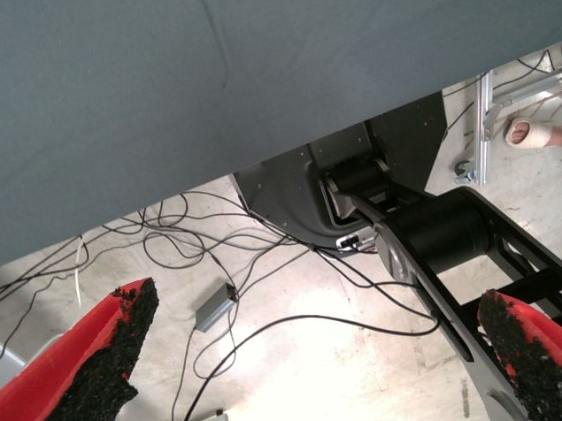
**Question:** Find the real distance, not the image one, between the point at <421, 28> and the point at <527, 79>. No need to be exact. Use a full sentence.
**Answer:** The distance separating the point at <421, 28> and the point at <527, 79> is roughly 55 inches.

**Question:** Which sits further from the lens, the point at <527, 79> or the point at <507, 226>? Use a full sentence.
**Answer:** Ranking the point at <507, 226> and the point at <527, 79> by depth, the farther comes out as the point at <527, 79>.

**Question:** What is the Euclidean distance between the point at <88, 117> and the point at <293, 287>? No need to be exact. Use a full sentence.
**Answer:** The actual distance between the point at <88, 117> and the point at <293, 287> is close to 58 inches.

**Question:** Could you work out the distance between the point at <169, 138> and the point at <507, 226>? No need to be exact. Use a full sentence.
**Answer:** The direct distance between the point at <169, 138> and the point at <507, 226> works out to 20 inches.

**Question:** What is the distance between the camera and the point at <88, 117>? No need to be exact. Use a full sentence.
**Answer:** The point at <88, 117> has a depth from the camera of 10 inches.

**Question:** Is the point at <169, 138> more remote from the camera than the point at <380, 356>?
**Answer:** no

**Question:** Of the point at <421, 28> and the point at <293, 287>, which has the smaller depth? Use a full sentence.
**Answer:** Comparing the point at <421, 28> and the point at <293, 287>, the smaller distance from the camera belongs to the point at <421, 28>.

